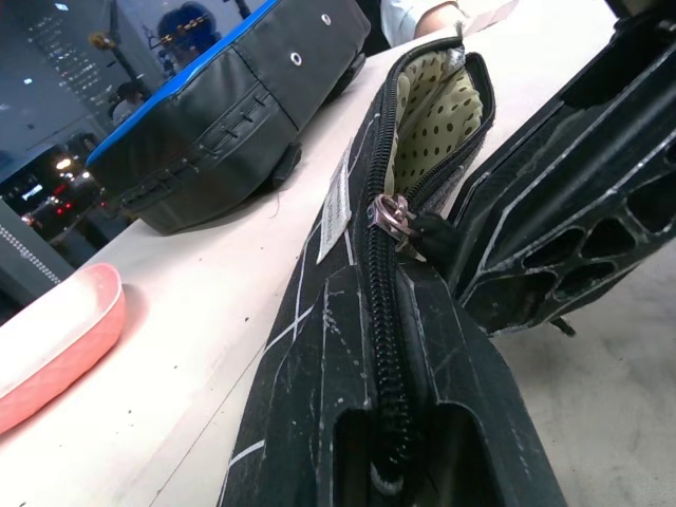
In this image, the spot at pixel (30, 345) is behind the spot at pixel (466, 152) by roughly 0.195 metres.
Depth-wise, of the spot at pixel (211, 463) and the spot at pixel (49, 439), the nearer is the spot at pixel (211, 463).
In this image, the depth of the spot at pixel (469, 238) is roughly 0.085 metres.
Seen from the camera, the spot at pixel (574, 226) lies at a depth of 0.074 metres.
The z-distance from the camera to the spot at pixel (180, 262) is 0.362 metres.
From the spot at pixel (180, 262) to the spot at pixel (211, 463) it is 0.229 metres.
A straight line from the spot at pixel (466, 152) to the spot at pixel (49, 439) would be 0.269 metres long.
